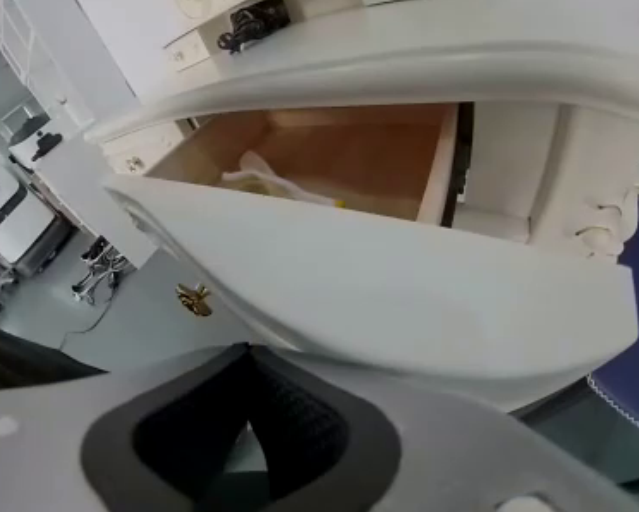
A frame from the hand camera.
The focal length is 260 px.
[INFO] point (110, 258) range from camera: 48.2 in
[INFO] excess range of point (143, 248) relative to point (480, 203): 39.9 in
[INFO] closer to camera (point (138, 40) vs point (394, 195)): point (394, 195)
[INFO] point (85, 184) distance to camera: 34.5 in
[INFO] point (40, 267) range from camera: 56.8 in
